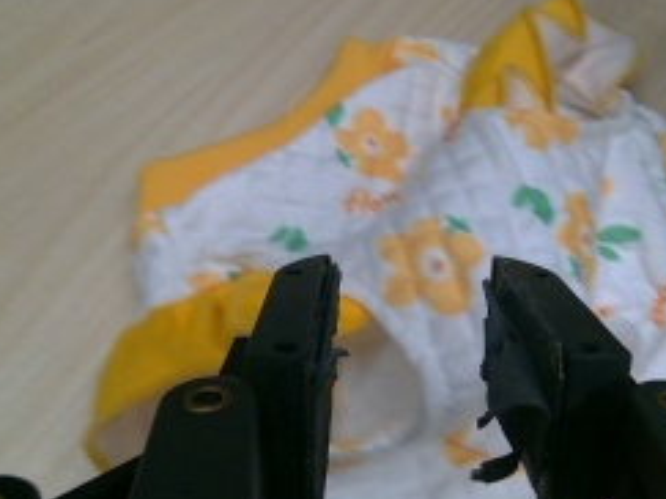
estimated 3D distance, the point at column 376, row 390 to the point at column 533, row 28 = 13.9 cm
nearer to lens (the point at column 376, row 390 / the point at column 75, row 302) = The point at column 376, row 390
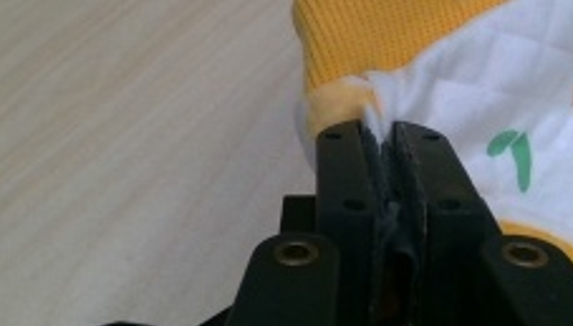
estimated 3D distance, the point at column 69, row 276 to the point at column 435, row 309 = 13.3 cm
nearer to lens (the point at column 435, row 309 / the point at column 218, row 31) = The point at column 435, row 309
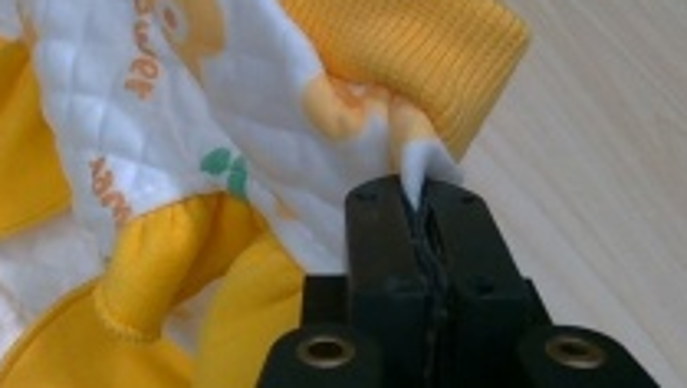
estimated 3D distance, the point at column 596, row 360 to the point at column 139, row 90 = 9.2 cm
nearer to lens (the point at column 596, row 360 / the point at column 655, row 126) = The point at column 596, row 360
